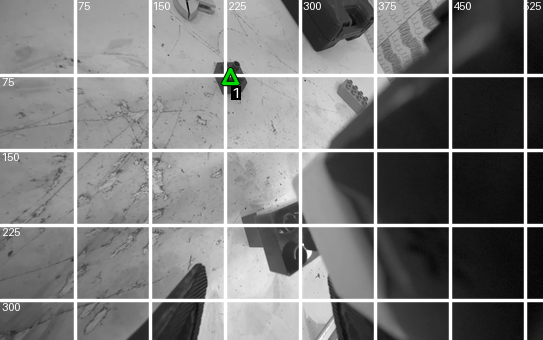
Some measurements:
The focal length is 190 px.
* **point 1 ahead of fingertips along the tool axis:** 0.202 metres
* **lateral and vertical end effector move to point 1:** left by 0.048 metres / up by 0.073 metres
